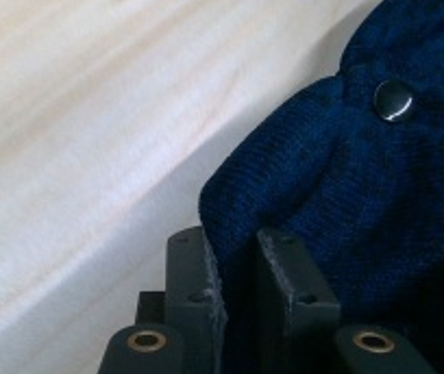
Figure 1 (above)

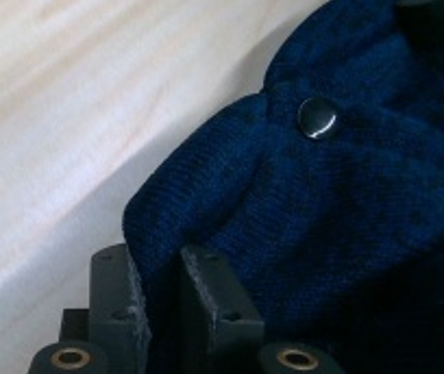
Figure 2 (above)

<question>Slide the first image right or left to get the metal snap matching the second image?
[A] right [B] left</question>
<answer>B</answer>
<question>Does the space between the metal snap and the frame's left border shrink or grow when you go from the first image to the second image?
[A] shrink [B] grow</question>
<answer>A</answer>
